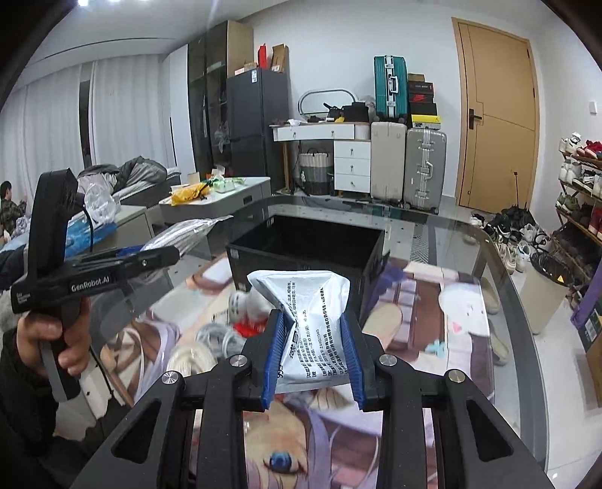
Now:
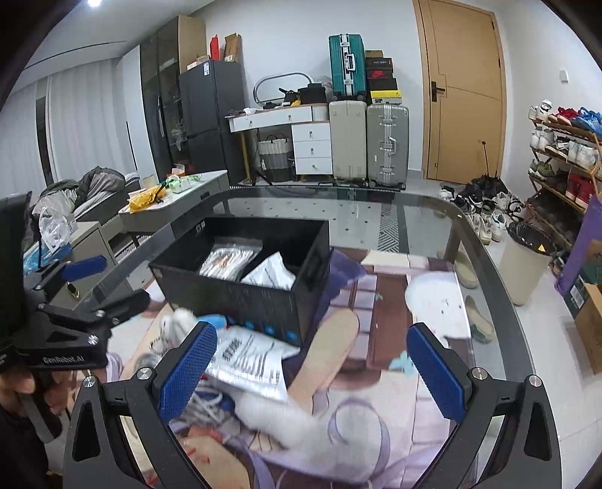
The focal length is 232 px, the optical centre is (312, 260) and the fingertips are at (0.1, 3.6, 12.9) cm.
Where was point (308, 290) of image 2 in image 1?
[369, 281]
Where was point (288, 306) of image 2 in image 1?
[357, 288]
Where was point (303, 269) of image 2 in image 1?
[369, 262]
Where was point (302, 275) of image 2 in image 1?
[368, 267]
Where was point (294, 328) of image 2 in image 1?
[356, 308]
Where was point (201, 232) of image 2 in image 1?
[270, 226]
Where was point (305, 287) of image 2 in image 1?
[368, 278]
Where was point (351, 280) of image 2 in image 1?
[395, 282]
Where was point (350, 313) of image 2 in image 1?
[394, 307]
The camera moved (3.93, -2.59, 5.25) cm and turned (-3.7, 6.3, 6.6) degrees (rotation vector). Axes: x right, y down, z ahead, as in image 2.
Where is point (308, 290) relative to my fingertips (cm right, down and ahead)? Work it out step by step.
In image 1: (369, 281)
Lens distortion: small
With the camera's turn undone = (369, 281) rotated by (3.7, -6.3, -6.6) degrees = (344, 261)
Parallax in x = 344 − 308 = 36 px
Pixels from centre = 344 − 312 = 32 px
Depth = (focal length × move right − pixels from centre × move ahead) / parallax = (232 × 3.93 − 32 × 5.25) / 36 = (911.76 − 168) / 36 = 743.76 / 36 = 20.7 cm
Right of the camera = (x − centre x) × depth / focal length = (308 − 312) × 20.7 / 232 = -0.4 cm
Down from the camera = (y − centre y) × depth / focal length = (290 − 260) × 20.7 / 232 = 2.7 cm
Offset = (right, down, depth) − fingertips = (-0.4, 2.7, 20.7) − (0.1, 3.6, 12.9) = (-0.5, -0.9, 7.8) cm
If I closed now, would that point be between the fingertips? no
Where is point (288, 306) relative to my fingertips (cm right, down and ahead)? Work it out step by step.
In image 1: (357, 288)
Lens distortion: small
With the camera's turn undone = (357, 288) rotated by (3.7, -6.3, -6.6) degrees = (333, 269)
Parallax in x = 333 − 288 = 45 px
Pixels from centre = 333 − 312 = 21 px
Depth = (focal length × move right − pixels from centre × move ahead) / parallax = (232 × 3.93 − 21 × 5.25) / 45 = (911.76 − 110.25) / 45 = 801.51 / 45 = 17.8 cm
Right of the camera = (x − centre x) × depth / focal length = (288 − 312) × 17.8 / 232 = -1.8 cm
Down from the camera = (y − centre y) × depth / focal length = (306 − 260) × 17.8 / 232 = 3.5 cm
Offset = (right, down, depth) − fingertips = (-1.8, 3.5, 17.8) − (0.1, 3.6, 12.9) = (-1.9, -0.1, 4.9) cm
If I closed now, would that point be between the fingertips? no
